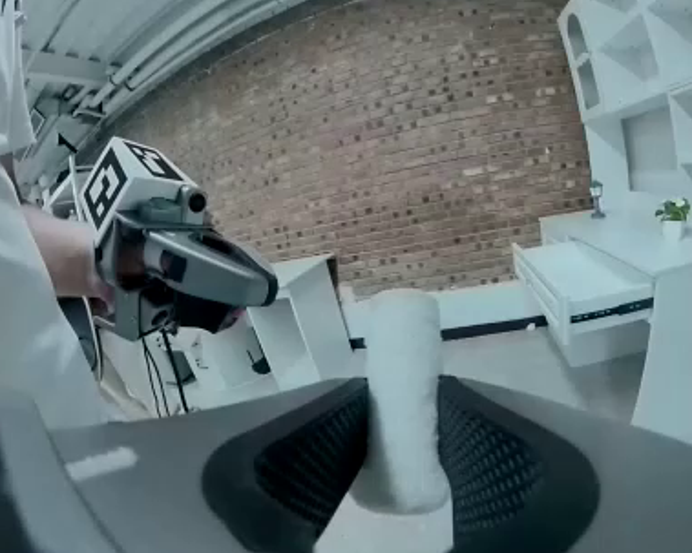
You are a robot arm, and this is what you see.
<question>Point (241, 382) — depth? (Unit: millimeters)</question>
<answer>2026 mm</answer>
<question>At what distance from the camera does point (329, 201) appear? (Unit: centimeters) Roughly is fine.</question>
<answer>185 cm</answer>
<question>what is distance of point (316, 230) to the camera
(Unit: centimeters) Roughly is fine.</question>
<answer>195 cm</answer>
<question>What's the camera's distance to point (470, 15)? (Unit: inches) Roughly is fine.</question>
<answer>45 in</answer>
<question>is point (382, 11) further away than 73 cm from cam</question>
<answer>yes</answer>
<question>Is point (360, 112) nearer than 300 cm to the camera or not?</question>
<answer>yes</answer>
